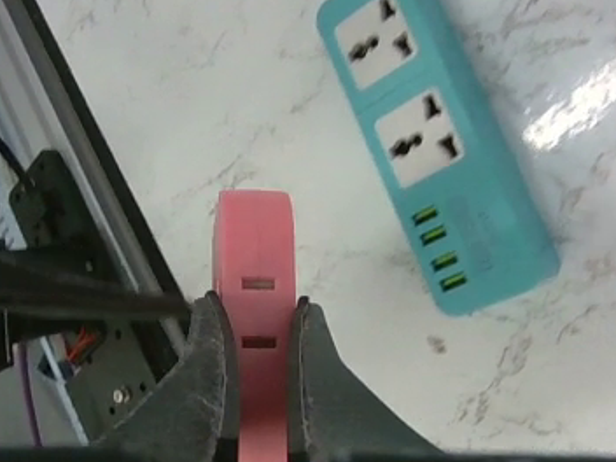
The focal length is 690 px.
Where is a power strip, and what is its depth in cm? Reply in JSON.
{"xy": [478, 235], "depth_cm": 28.6}
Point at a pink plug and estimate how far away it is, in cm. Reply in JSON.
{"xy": [252, 247], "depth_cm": 15.3}
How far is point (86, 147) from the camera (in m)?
0.489
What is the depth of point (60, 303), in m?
0.189
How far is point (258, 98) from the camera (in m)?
0.391
